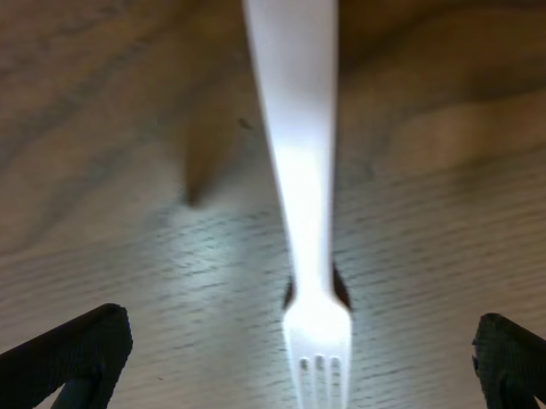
Is the surface at (220, 325) more distant from the camera than 30 centimetres?
No.
From where the camera sits, does the surface at (85, 295) lie nearer than the surface at (460, 86)?
No.
Would you say the surface at (141, 392) or the surface at (262, 157) is farther from the camera?
The surface at (141, 392).
